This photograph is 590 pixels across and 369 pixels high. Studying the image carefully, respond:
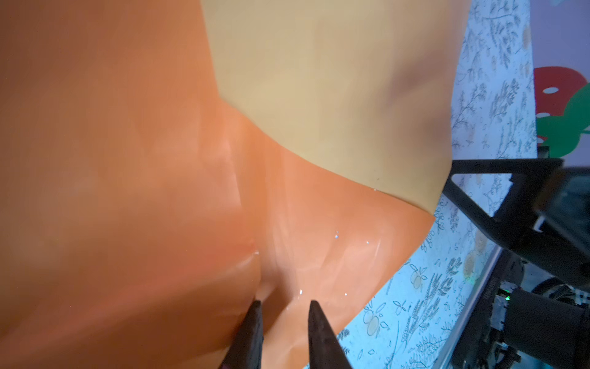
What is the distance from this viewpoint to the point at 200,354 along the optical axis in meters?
0.081

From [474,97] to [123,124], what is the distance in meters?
0.281

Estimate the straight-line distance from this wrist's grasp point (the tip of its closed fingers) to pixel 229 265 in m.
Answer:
0.034

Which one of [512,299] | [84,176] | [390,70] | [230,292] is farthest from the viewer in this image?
[512,299]

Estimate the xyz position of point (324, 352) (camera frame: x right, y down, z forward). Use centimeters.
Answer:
(1.2, 4.6, 6.4)

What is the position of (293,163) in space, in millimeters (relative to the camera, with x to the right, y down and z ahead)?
(3, -13, 97)

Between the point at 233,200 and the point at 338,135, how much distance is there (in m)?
0.063

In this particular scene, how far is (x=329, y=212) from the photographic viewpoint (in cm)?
11.1

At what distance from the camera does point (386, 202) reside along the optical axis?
0.130m

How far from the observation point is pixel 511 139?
26.7cm

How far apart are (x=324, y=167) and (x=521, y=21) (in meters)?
0.359

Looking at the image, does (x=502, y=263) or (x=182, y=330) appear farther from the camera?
(x=502, y=263)

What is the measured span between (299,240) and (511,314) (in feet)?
0.983

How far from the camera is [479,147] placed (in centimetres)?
21.7

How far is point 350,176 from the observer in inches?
4.55

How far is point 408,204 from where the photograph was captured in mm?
146

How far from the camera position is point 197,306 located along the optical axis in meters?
0.079

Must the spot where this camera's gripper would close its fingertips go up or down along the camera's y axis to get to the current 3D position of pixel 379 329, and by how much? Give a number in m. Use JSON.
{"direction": "down", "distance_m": 0.042}

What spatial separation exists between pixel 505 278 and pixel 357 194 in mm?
278

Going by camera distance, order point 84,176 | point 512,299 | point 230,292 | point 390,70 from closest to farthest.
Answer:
point 84,176, point 230,292, point 390,70, point 512,299

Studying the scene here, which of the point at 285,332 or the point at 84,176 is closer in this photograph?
the point at 84,176

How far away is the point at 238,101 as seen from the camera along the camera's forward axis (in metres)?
0.081

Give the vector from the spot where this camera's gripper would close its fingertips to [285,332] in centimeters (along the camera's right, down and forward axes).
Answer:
(0.0, 1.4, 1.0)

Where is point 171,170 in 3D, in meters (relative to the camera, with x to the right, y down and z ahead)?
(-0.039, -0.007, 0.070)

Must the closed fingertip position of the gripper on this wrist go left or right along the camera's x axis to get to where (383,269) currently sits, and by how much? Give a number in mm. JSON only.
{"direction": "right", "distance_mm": 66}

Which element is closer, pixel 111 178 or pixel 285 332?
pixel 111 178

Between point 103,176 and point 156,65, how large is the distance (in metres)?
0.036
